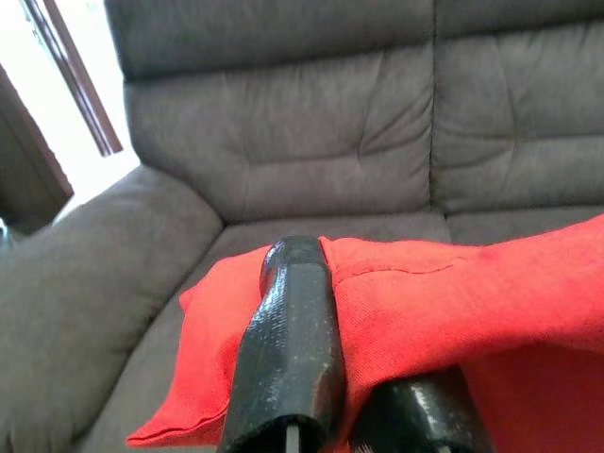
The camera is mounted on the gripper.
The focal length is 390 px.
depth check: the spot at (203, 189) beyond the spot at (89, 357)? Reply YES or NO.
YES.

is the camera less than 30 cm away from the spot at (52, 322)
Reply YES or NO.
NO.

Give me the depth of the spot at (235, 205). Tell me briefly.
83.4 cm or so.

